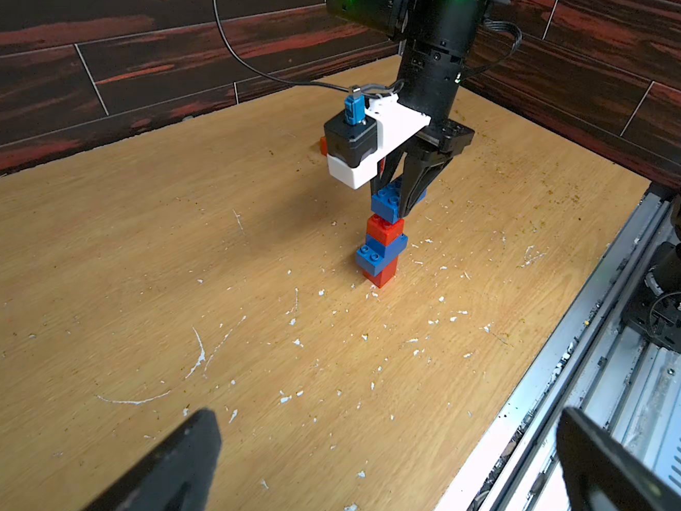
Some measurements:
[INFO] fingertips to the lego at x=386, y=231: 28.5 cm
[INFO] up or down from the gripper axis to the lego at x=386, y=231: down
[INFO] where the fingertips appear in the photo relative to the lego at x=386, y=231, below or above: below
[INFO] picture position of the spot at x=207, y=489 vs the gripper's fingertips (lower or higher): lower
